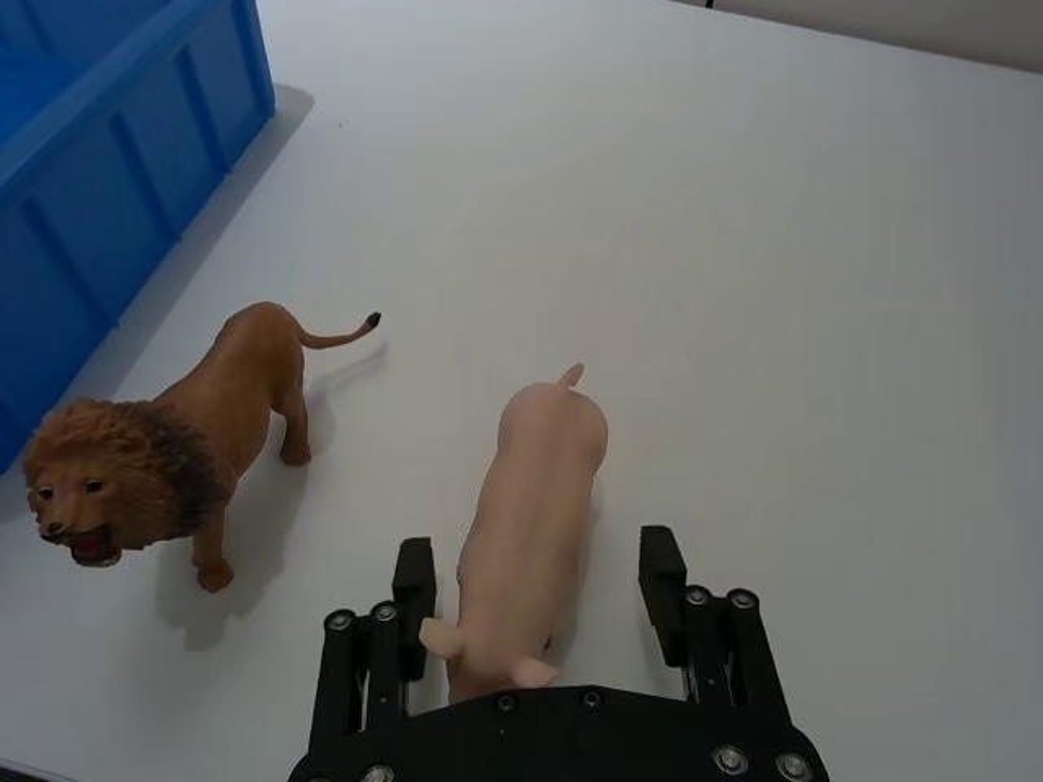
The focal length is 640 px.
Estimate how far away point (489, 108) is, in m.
0.332
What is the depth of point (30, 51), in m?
0.313
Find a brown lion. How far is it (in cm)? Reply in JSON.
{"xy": [178, 448], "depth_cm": 14.0}
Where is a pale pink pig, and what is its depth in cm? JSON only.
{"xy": [536, 504], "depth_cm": 15.6}
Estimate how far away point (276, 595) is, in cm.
17.6
